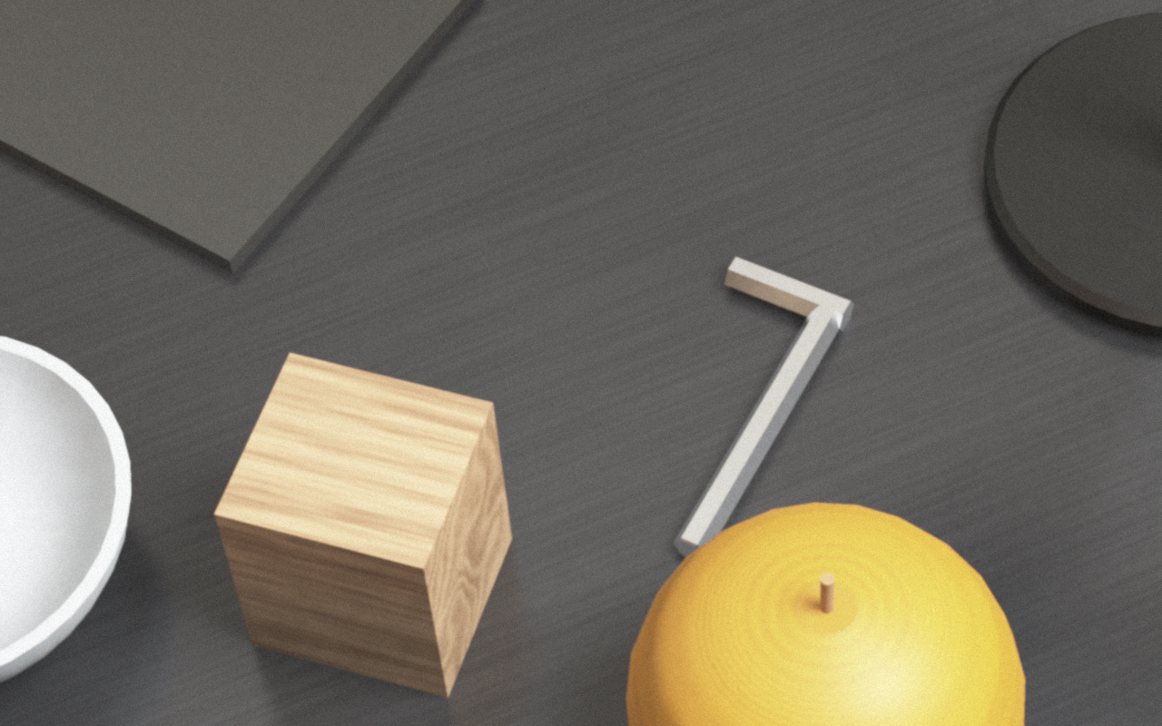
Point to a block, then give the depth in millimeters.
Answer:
(367, 523), 582 millimeters

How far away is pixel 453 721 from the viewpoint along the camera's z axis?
614mm

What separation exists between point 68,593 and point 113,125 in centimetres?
12.9

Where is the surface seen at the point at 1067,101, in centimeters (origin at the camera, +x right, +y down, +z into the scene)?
(11.1, -6.0, 68.8)

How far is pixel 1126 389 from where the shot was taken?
651 millimetres

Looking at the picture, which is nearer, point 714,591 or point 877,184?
point 714,591

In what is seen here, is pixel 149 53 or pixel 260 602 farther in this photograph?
pixel 149 53

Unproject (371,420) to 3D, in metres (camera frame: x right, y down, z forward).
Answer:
(-0.041, 0.011, 0.596)

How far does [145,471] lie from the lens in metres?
0.653

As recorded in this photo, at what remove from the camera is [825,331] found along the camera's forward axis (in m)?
0.657

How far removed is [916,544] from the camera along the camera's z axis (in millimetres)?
559

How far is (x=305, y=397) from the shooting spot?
0.600 meters

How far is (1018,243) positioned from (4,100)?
0.783ft

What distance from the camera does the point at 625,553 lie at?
0.635 metres

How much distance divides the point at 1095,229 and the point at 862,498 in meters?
0.084

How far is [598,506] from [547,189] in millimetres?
87

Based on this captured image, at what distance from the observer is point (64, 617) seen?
598mm

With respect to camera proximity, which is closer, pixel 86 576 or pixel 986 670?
pixel 986 670
